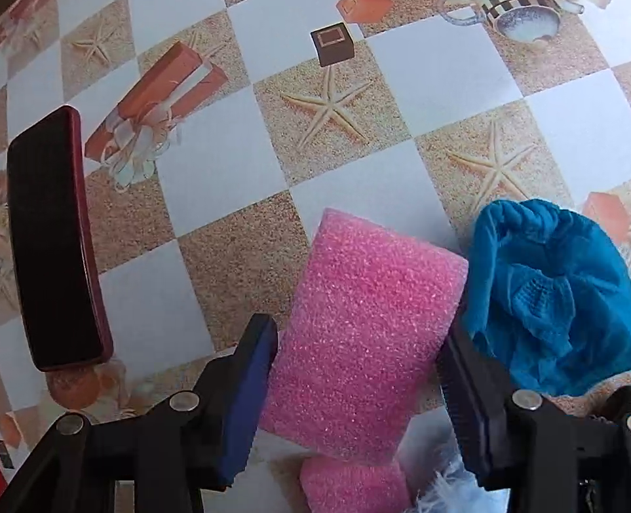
<question>farther from camera: the surface at [439, 493] than the surface at [294, 339]? True or false?</question>
<answer>True.</answer>
<question>0.085 m: is the surface at [582, 295] farther than that from the camera? True or false?</question>
<answer>True.</answer>
<question>Estimate the distance from the camera to the surface at [73, 133].</question>
<answer>0.213 m.</answer>
<question>How far apart, point to point, are the surface at [196, 56] and the surface at [294, 339]?</question>
<answer>0.183 m.</answer>
<question>What's the distance from my viewpoint to the surface at [115, 377]?</question>
<answer>0.211 m.</answer>
<question>Could you estimate how far the surface at [196, 56] is from the camera?</question>
<answer>0.209 m.</answer>
<question>Report the point-to-point distance between the surface at [93, 224] and the surface at [115, 377].</question>
<answer>0.091 m.</answer>
<question>what is distance between the surface at [582, 295] and the surface at [73, 133]</question>
<answer>0.282 m.</answer>
